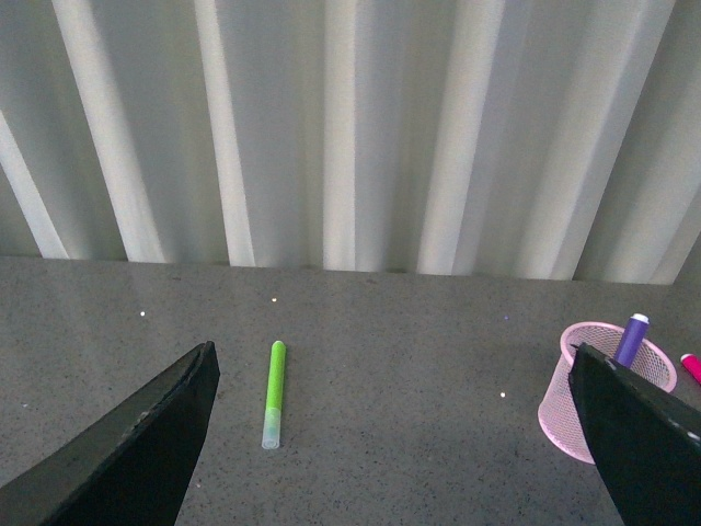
Q1. Work out how far the surface at (x=530, y=362) is from the surface at (x=589, y=73). (Unit: centimetres) Tell me briefly.
A1. Approximately 35.1 cm.

Q2. The surface at (x=530, y=362) or the surface at (x=75, y=258), farther from camera? Answer in a sentence.
A2. The surface at (x=75, y=258) lies farther out.

Q3. Checking: how far is the surface at (x=656, y=412) from my camera right now (centimetres)? Answer in a sentence.
A3. The camera is 7.5 cm from the surface at (x=656, y=412).

Q4. I'd like the distance from the camera to the surface at (x=589, y=73). (Unit: centimetres) Tell me briefly.
A4. About 51.8 cm from the camera.

Q5. For this image, determine the depth of the surface at (x=611, y=128). (Unit: centimetres) Tell me briefly.
A5. 53.9 cm or so.

